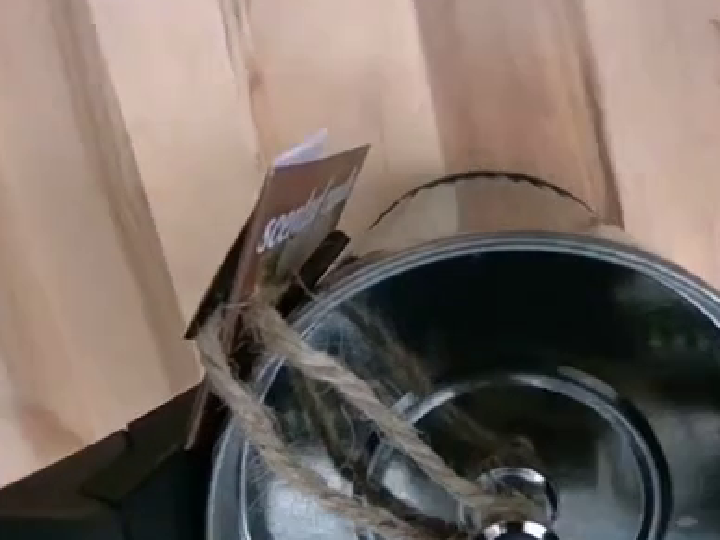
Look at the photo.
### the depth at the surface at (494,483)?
7.4 centimetres.

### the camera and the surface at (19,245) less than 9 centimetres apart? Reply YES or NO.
NO.

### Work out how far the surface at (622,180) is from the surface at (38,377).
20.6 centimetres.

